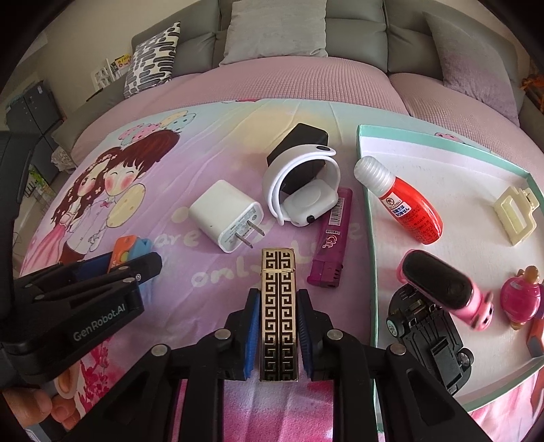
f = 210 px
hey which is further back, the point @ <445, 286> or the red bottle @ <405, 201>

The red bottle.

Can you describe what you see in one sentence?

A black gripper is at a patterned, pinkish table holding a white plug, a purple packet and other small items, next to a white tray with a green rim that has more objects in it, with a sofa behind.

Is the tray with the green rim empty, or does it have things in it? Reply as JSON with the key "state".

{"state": "has things in it"}

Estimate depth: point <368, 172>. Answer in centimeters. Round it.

About 11 centimeters.

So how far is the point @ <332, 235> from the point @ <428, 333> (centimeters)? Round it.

About 9 centimeters.

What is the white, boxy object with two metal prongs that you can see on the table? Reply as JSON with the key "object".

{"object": "plug-in charger"}

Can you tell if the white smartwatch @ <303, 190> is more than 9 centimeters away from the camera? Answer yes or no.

Yes.

